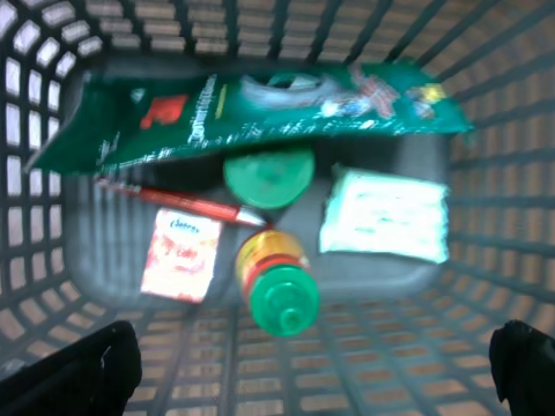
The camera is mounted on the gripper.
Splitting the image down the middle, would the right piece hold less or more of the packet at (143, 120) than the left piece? less
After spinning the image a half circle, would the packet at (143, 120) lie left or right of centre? right
